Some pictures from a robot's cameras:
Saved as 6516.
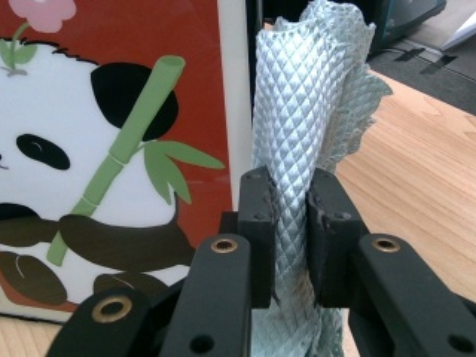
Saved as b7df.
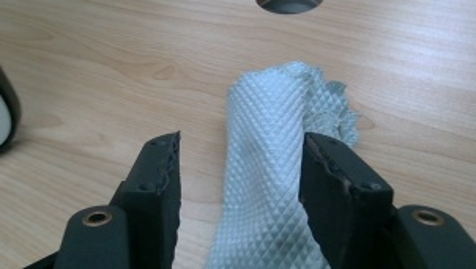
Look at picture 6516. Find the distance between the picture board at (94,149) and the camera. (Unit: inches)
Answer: The picture board at (94,149) sits 5.0 inches from the camera.
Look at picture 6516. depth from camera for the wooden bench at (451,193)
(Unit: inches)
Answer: Looking through the camera, the wooden bench at (451,193) is about 8.9 inches away.
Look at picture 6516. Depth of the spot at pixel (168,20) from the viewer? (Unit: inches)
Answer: The camera is separated from the spot at pixel (168,20) by 3.8 inches.
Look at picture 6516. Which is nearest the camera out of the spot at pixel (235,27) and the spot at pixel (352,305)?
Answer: In the comparison between the spot at pixel (235,27) and the spot at pixel (352,305), the closer to the camera is the spot at pixel (352,305).
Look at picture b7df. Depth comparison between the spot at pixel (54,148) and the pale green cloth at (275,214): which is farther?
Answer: Out of the spot at pixel (54,148) and the pale green cloth at (275,214), the one further from the camera is the spot at pixel (54,148).
